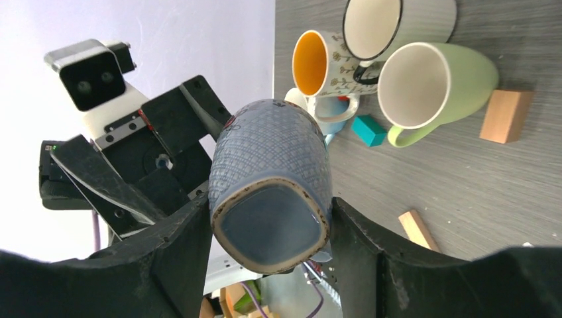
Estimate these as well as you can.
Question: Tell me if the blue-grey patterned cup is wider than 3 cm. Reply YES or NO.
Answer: YES

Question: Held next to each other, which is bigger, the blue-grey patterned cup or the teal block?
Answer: blue-grey patterned cup

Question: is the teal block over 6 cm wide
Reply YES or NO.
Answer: NO

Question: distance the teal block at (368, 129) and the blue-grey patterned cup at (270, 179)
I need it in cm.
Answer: 36.0

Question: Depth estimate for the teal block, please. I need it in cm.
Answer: 43.5

